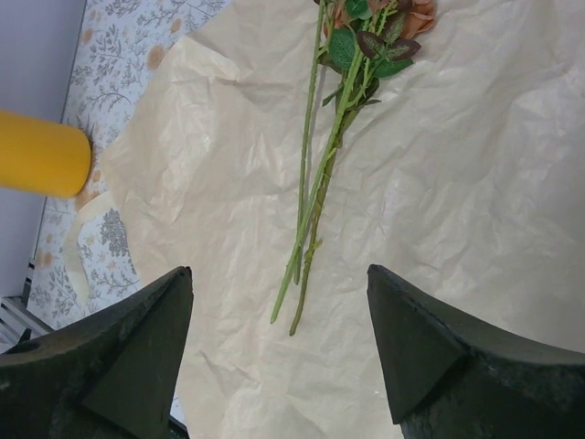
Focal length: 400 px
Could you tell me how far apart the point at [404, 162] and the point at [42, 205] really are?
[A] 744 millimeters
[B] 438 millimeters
[A] 744 millimeters
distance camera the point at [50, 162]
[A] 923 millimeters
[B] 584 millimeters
[B] 584 millimeters
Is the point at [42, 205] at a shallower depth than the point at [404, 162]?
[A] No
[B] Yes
[A] No
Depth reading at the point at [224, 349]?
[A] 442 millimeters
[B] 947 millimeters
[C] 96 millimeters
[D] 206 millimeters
[A] 442 millimeters
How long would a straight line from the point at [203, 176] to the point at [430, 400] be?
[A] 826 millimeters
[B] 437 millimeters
[B] 437 millimeters
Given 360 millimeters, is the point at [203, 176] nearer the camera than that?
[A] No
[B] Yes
[A] No
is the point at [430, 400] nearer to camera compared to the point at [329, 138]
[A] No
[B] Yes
[B] Yes
